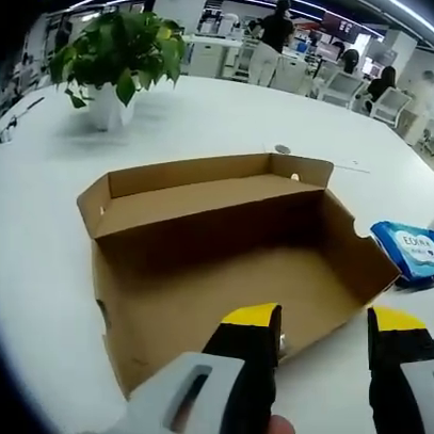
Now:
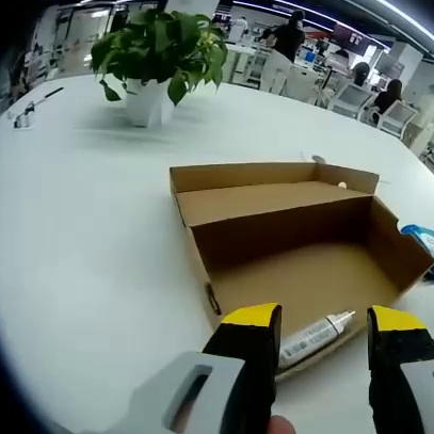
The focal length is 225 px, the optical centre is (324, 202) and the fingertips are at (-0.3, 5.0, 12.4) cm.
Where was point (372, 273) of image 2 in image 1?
[327, 283]
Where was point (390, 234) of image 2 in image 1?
[345, 236]
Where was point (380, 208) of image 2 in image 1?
[332, 204]
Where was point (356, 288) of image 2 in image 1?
[302, 302]
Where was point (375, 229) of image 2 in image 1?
[328, 231]
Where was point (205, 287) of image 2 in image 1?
[99, 304]
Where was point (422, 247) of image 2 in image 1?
[384, 253]
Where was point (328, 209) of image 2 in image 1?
[273, 207]
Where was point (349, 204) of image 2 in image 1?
[297, 199]
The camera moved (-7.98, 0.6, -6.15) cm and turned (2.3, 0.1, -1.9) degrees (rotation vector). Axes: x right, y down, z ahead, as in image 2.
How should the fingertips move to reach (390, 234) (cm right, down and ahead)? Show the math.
Same point in image 1: (345, 236)
Lens distortion: small
Corrected for the turn = (345, 236) rotated by (-2.3, -0.1, 1.9) degrees = (343, 246)
Shift in x = 343 − 390 = -47 px
Pixels from centre = 343 − 324 = 19 px
Depth = (focal length × move right − pixels from centre × move ahead) / shift = (225 × (-7.98) − 19 × (-6.15)) / (-47) = (-1795.5 − (-116.85)) / (-47) = -1678.65 / (-47) = 35.7 cm
Right of the camera ≈ 10.9 cm
Down from the camera ≈ 5.2 cm
Offset = (right, down, depth) − fingertips = (10.9, 5.2, 35.7) − (-0.3, 5.0, 12.4) = (11.2, 0.2, 23.3) cm
Is that point where the fingertips would close? no
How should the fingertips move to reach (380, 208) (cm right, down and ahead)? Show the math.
Same point in image 1: (332, 204)
Lens distortion: small
Corrected for the turn = (332, 204) rotated by (-2.3, -0.1, 1.9) degrees = (331, 213)
Shift in x = 331 − 380 = -49 px
Pixels from centre = 331 − 324 = 7 px
Depth = (focal length × move right − pixels from centre × move ahead) / shift = (225 × (-7.98) − 7 × (-6.15)) / (-49) = (-1795.5 − (-43.05)) / (-49) = -1752.45 / (-49) = 35.8 cm
Right of the camera ≈ 9.1 cm
Down from the camera ≈ 1.0 cm
Offset = (right, down, depth) − fingertips = (9.1, 1.0, 35.8) − (-0.3, 5.0, 12.4) = (9.4, -4.0, 23.4) cm
Is that point where the fingertips would close? no
